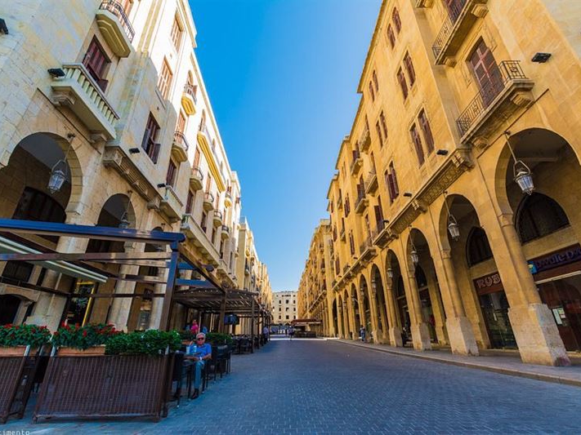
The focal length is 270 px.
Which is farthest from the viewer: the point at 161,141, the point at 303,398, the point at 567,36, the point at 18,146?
the point at 161,141

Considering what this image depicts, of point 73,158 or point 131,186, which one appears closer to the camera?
point 73,158

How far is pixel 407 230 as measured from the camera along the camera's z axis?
55.2 ft

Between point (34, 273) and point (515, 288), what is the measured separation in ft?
58.5

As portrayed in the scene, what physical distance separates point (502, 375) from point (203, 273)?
876 centimetres

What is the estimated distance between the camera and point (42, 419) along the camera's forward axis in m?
4.18

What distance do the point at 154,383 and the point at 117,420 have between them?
0.77 m

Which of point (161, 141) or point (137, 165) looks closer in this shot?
point (137, 165)

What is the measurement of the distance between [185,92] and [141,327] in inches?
592

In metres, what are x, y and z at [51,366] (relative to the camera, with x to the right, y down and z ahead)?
(-3.91, 2.43, 4.28)

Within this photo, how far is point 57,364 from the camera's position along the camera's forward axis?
4319 millimetres

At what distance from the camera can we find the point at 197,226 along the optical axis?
1822cm

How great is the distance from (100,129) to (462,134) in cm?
1417

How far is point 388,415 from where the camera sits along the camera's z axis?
4.52 metres

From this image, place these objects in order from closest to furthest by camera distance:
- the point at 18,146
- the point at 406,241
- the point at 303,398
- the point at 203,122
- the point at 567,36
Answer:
the point at 303,398 < the point at 567,36 < the point at 18,146 < the point at 406,241 < the point at 203,122

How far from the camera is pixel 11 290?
948 centimetres

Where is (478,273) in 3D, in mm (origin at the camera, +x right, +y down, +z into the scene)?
(10676, 3216, 15538)

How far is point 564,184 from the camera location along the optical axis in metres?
10.7

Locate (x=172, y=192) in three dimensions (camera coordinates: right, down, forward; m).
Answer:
(-6.47, -1.37, 14.40)

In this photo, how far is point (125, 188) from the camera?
36.3ft

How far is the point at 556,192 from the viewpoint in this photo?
11005 mm

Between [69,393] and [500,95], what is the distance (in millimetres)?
13120

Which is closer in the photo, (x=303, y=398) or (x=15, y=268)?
(x=303, y=398)
